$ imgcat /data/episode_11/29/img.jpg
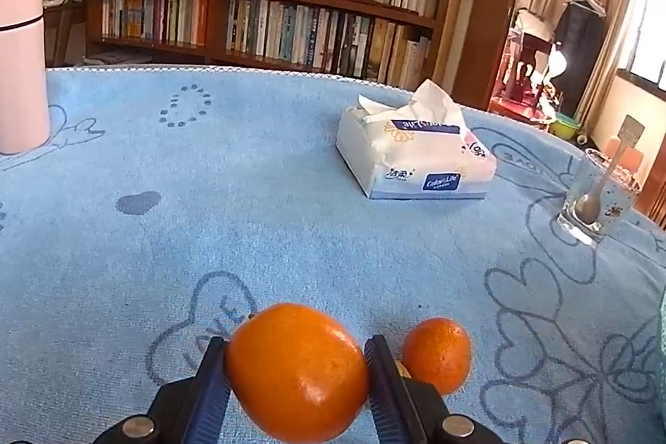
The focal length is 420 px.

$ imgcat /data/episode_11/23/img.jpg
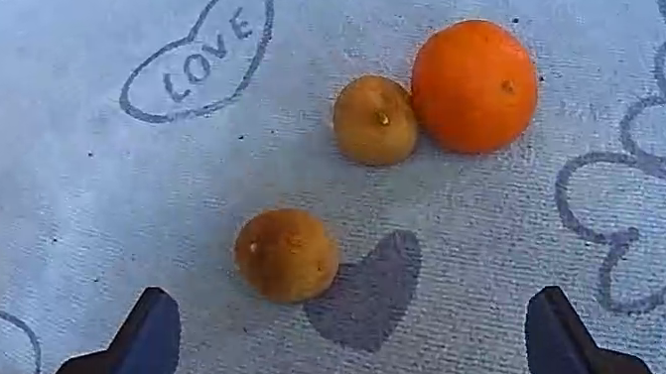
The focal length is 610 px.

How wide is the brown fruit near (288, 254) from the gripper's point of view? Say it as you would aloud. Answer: three centimetres
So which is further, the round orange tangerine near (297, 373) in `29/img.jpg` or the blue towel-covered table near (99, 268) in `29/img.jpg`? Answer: the blue towel-covered table
